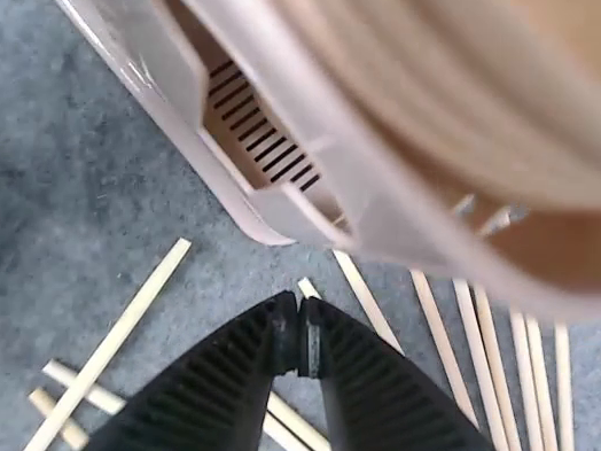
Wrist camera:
In camera coordinates, the point at [131, 248] has a depth of 7.8 inches.
Seen from the camera, the point at [83, 370] lies at a depth of 7.6 inches.
Measured from the camera, the point at [220, 154] is 8.1 inches away.
The estimated distance from the point at [83, 370] to the point at [132, 63] is 4.5 inches.
